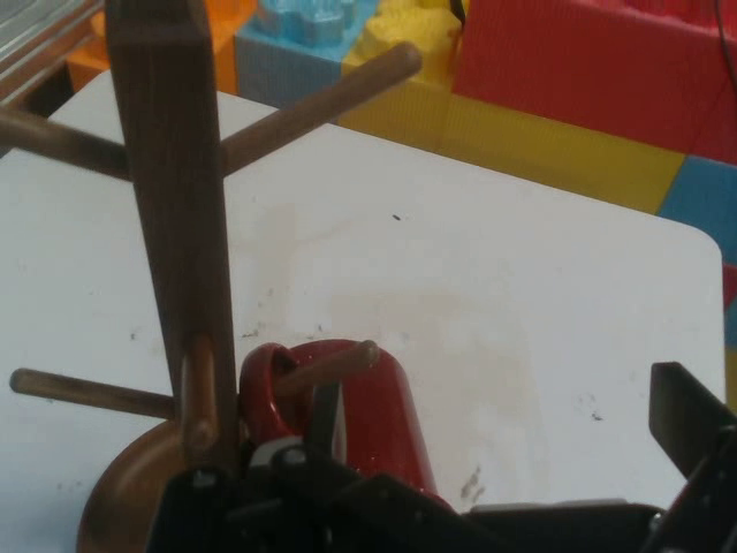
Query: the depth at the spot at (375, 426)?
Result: 307 mm
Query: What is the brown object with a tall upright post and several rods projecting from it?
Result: It is a wooden mug tree.
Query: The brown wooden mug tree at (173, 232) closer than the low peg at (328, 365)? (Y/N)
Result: Y
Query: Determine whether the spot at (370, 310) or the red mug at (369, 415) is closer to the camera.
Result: the red mug at (369, 415)
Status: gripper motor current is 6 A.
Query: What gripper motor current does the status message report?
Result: The reported gripper motor current is 6 A.
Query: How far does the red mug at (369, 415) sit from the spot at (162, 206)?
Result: 157 mm
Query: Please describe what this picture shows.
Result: The picture shows a wooden mug tree and a red mug on a white table, with parts of a black gripper in the foreground and large colourful blocks behind.
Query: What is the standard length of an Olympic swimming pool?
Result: An Olympic swimming pool is 50 metres long.
